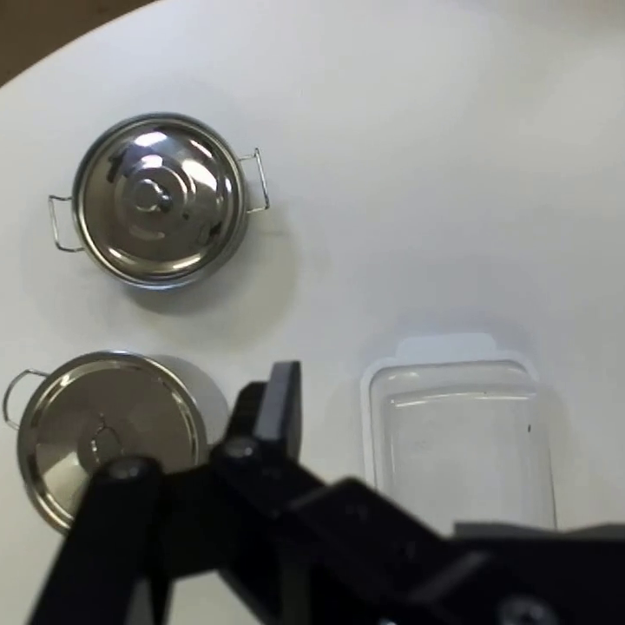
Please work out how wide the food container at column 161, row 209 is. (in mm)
105 millimetres.
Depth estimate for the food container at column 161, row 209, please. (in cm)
37.1 centimetres.
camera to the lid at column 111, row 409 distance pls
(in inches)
12.9 inches.
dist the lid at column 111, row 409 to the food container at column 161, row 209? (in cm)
11.9 centimetres.
